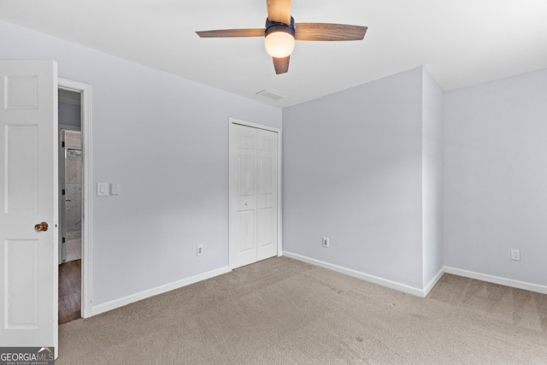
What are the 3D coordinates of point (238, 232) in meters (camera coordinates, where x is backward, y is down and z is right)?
(-3.65, 0.71, -0.51)

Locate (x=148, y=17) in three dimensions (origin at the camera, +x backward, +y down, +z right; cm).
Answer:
(-193, -124, -94)

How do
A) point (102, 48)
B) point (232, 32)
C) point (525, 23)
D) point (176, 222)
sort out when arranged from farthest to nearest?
point (176, 222), point (102, 48), point (525, 23), point (232, 32)

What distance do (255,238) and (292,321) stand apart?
1731 mm

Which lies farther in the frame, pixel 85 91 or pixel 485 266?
pixel 485 266

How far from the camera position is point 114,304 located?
2.48 m

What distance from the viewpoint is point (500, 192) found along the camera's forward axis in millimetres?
3070

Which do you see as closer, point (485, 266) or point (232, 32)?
point (232, 32)

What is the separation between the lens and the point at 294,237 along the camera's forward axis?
4.11m

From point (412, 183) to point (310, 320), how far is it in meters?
1.79

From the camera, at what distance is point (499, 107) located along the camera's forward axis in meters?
3.07

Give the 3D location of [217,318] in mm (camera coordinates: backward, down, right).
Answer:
(-2326, 1237, -509)

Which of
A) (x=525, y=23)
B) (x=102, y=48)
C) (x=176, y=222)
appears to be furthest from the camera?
(x=176, y=222)

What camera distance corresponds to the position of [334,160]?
355 cm

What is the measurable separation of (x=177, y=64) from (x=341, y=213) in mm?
2670

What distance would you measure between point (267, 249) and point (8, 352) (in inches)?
114

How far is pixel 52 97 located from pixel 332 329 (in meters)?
2.77

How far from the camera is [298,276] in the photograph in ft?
11.0

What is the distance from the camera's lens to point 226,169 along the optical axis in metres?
3.47

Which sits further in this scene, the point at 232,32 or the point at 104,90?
the point at 104,90

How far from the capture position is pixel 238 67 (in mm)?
2768

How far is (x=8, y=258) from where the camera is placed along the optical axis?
5.68ft

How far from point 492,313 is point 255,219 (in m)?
2.85
